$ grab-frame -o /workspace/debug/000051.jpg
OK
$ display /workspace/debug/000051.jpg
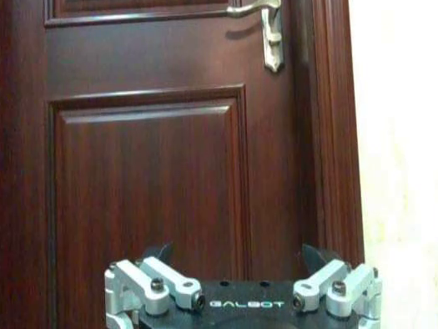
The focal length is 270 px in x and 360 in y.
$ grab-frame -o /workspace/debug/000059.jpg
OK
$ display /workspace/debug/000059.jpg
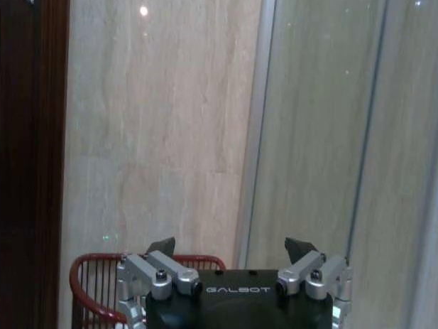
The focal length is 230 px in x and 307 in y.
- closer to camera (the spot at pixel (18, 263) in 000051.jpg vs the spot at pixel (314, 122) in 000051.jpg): The spot at pixel (314, 122) in 000051.jpg.
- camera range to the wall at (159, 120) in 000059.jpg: 64.2 cm.
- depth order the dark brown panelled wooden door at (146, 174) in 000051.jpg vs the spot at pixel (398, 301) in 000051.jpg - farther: The dark brown panelled wooden door at (146, 174) in 000051.jpg.
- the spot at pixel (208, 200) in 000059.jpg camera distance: 70.3 cm.
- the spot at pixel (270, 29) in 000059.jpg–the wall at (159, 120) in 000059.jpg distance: 36.8 cm.
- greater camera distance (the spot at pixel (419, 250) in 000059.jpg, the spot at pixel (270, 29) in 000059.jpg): The spot at pixel (270, 29) in 000059.jpg.
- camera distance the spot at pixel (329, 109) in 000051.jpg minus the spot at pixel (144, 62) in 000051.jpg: -11.4 cm.
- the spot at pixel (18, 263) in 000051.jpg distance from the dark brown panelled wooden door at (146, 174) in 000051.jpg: 30.9 cm.
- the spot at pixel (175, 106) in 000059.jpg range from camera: 64.9 cm.
